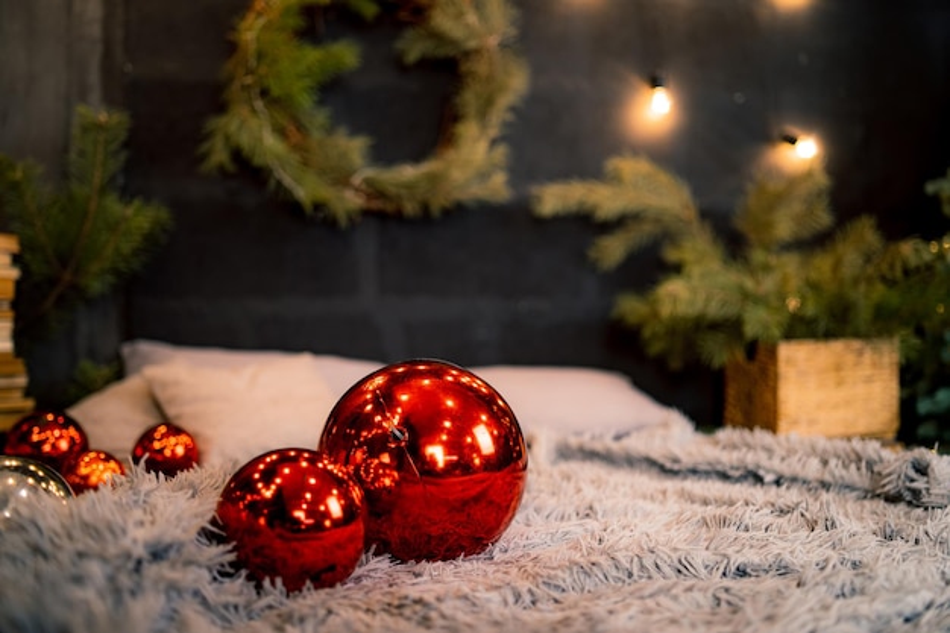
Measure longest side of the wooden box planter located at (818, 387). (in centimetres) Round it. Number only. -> 26
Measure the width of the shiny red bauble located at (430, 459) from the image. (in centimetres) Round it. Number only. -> 22
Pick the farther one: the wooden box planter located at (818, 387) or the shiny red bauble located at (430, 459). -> wooden box planter
